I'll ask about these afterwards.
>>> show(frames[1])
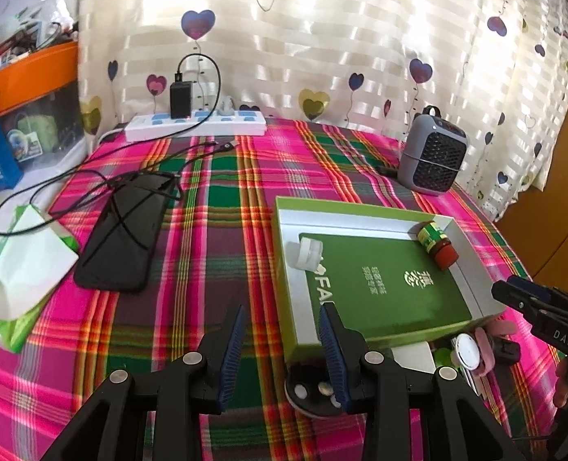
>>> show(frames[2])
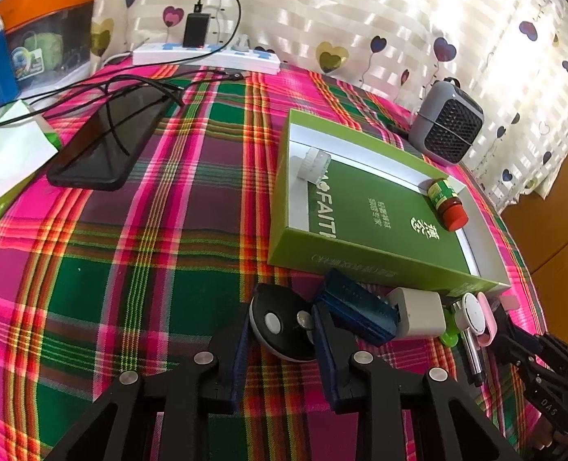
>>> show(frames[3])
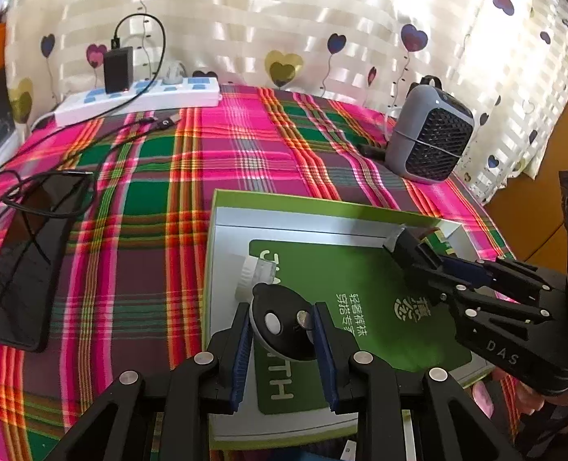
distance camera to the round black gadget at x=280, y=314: 10.8 centimetres
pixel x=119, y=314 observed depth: 12.2 centimetres
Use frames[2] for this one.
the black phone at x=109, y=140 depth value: 16.3 centimetres
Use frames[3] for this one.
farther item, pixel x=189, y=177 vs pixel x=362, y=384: Pixel x=189, y=177
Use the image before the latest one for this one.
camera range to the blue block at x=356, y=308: 12.2 centimetres
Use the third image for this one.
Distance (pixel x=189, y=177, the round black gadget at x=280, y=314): 15.7 centimetres
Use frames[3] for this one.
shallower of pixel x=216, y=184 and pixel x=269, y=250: Pixel x=269, y=250
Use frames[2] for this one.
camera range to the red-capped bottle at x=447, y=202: 22.9 centimetres
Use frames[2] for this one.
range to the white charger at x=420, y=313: 13.5 centimetres
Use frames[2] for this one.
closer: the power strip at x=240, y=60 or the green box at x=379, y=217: The green box
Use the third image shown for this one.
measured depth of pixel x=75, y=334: 10.4 centimetres
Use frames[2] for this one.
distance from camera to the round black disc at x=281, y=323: 10.5 centimetres
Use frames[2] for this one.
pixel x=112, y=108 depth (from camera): 18.8 centimetres
